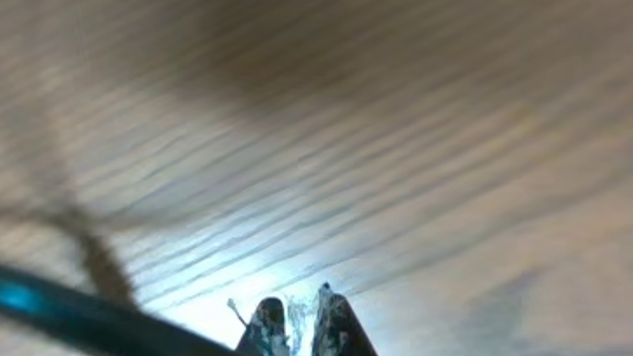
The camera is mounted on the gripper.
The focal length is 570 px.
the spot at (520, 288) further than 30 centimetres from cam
Nope
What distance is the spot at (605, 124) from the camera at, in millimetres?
186 millimetres
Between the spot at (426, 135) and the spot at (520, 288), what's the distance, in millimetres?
61 millimetres
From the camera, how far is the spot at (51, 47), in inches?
6.7 inches
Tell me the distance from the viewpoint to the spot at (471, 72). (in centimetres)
18.0 centimetres
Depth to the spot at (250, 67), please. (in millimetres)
175 millimetres
